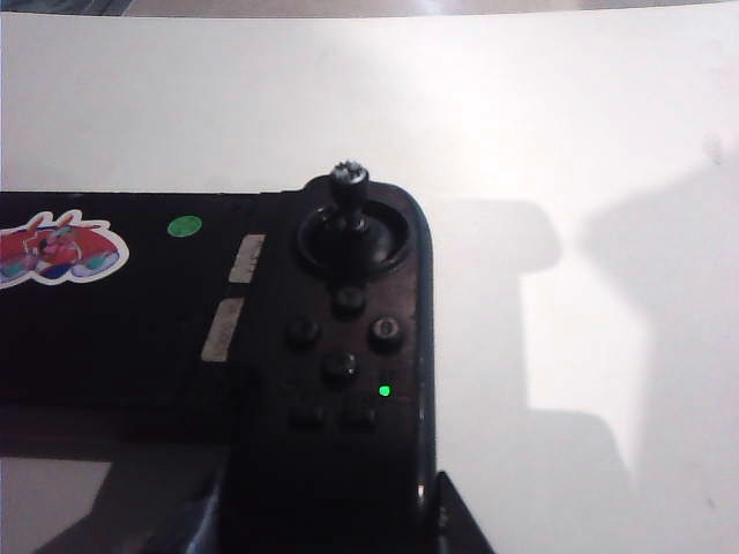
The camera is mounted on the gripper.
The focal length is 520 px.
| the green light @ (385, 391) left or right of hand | Right |
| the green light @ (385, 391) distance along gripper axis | 0.5 in |
